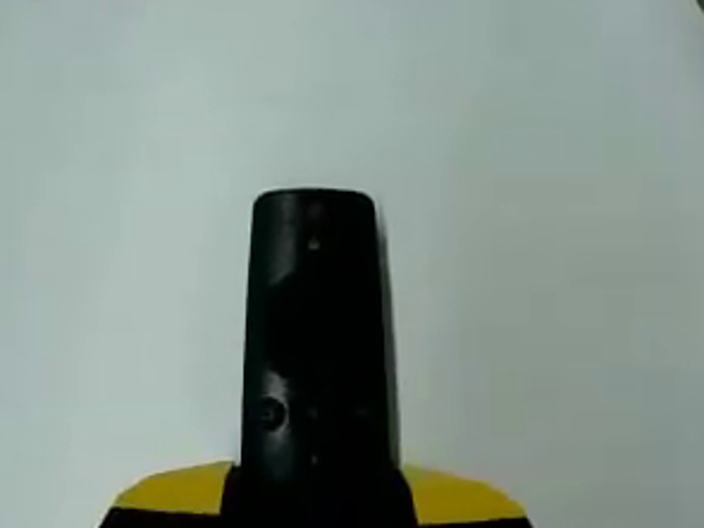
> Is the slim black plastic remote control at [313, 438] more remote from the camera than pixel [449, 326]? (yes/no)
no
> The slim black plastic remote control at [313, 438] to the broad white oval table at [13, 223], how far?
approximately 14.0 cm
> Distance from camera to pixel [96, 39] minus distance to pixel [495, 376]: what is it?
approximately 6.0 cm
